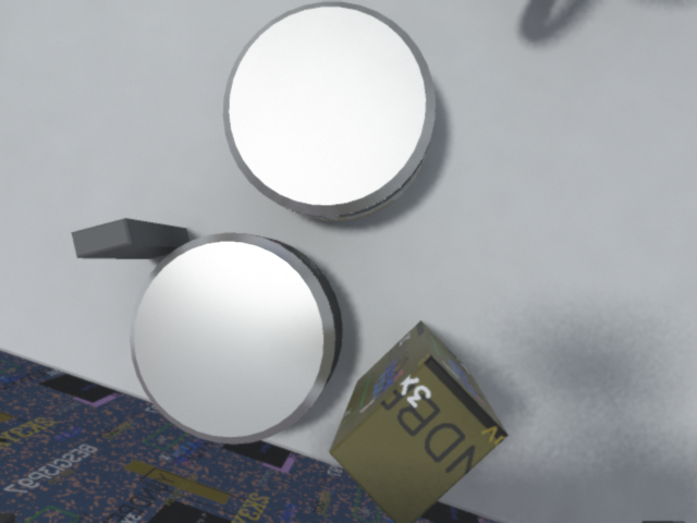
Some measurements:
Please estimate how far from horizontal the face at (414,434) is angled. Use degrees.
0°.
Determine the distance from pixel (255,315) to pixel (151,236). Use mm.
51 mm.
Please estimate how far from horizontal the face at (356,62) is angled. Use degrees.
0°.
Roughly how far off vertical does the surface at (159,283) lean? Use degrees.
89°.
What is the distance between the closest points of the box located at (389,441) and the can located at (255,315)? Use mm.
11 mm.
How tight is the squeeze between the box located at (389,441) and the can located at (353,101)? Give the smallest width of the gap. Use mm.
52 mm.
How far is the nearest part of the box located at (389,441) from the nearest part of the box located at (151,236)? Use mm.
97 mm.
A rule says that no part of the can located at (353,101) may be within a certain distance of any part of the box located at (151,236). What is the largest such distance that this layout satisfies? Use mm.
40 mm.
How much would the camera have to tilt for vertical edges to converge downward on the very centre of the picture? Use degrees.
6°.
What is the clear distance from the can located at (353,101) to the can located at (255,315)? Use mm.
14 mm.
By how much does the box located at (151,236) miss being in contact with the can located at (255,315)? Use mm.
4 mm.
